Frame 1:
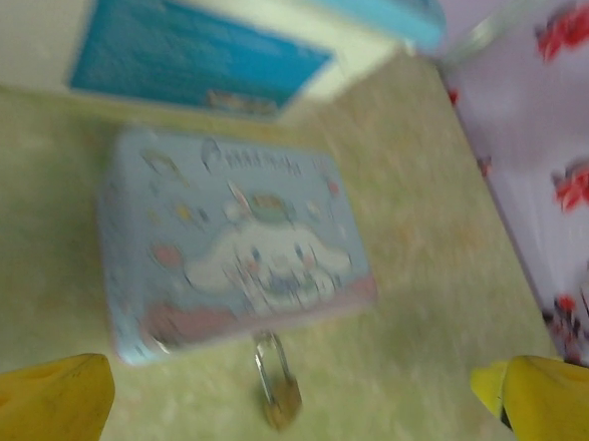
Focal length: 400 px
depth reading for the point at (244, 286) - 0.230m
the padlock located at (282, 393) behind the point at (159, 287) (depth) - 0.076m
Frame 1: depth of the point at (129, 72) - 0.277m
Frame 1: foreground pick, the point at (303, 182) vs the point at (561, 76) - the point at (303, 182)
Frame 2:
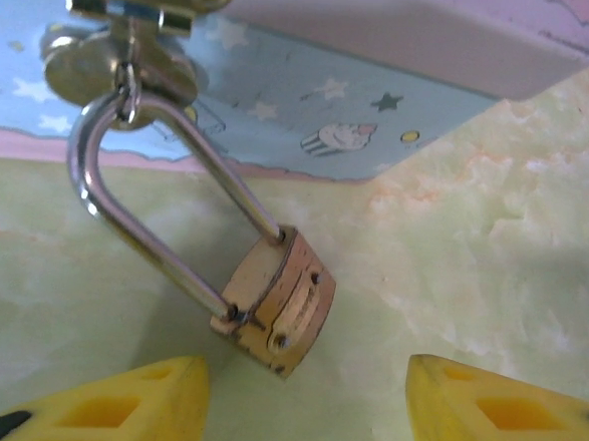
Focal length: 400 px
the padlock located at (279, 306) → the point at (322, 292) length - 0.015m
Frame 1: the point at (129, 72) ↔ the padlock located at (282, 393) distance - 0.249m
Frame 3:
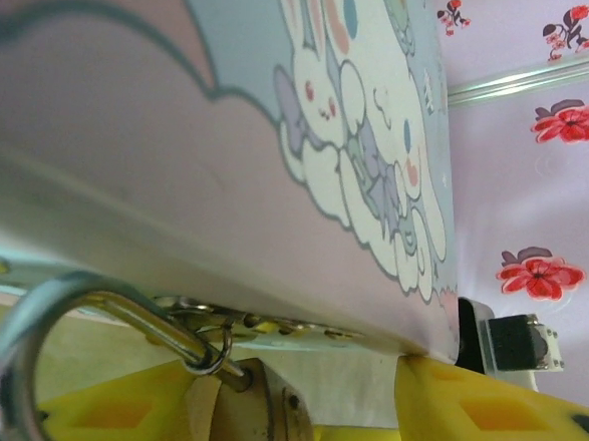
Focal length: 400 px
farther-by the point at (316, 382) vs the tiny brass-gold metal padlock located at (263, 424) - 0.108m
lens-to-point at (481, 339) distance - 0.169m
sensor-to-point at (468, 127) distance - 0.760m
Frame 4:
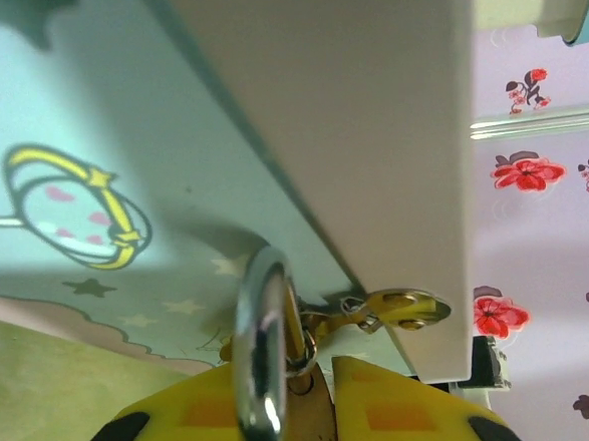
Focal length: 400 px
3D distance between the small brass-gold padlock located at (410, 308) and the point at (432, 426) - 0.025m
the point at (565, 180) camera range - 0.694m
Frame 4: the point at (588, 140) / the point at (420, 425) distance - 0.841m
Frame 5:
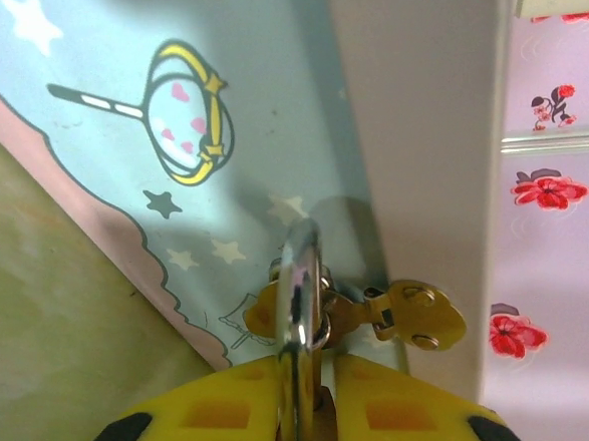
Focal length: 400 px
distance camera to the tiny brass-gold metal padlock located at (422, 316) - 0.076m
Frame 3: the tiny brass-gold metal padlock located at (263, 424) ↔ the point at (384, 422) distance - 0.231m
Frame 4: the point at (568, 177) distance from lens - 0.694m
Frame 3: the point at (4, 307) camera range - 0.080m
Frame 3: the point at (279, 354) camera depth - 0.168m
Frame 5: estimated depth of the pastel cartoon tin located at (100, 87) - 0.057m
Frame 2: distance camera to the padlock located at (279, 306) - 0.088m
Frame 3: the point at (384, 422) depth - 0.282m
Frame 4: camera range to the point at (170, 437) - 0.058m
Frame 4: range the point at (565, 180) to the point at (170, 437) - 0.819m
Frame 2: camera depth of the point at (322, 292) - 0.099m
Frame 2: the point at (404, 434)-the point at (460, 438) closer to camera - the point at (460, 438)
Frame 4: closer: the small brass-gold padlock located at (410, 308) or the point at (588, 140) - the small brass-gold padlock located at (410, 308)
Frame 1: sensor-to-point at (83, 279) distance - 0.249m
